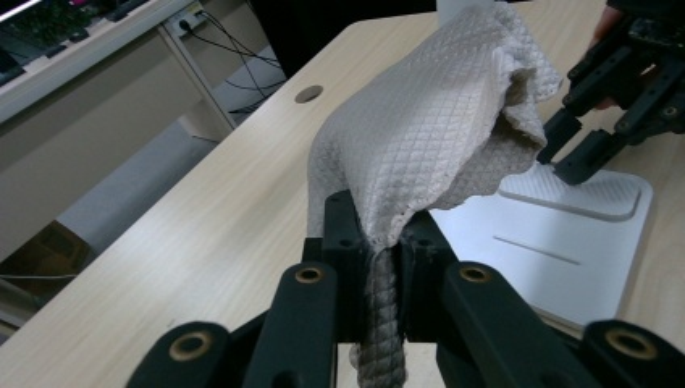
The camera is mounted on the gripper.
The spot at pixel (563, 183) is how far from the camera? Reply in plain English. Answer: The distance from the camera to the spot at pixel (563, 183) is 25.8cm.
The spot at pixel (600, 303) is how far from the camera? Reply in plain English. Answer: The distance from the camera to the spot at pixel (600, 303) is 20.4cm.
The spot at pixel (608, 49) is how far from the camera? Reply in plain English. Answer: The distance from the camera to the spot at pixel (608, 49) is 24.7cm.
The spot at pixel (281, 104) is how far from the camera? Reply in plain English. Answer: The distance from the camera to the spot at pixel (281, 104) is 57.7cm.
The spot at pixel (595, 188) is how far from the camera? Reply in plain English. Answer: The distance from the camera to the spot at pixel (595, 188) is 24.6cm.
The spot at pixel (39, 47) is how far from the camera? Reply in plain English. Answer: The distance from the camera to the spot at pixel (39, 47) is 159.9cm.
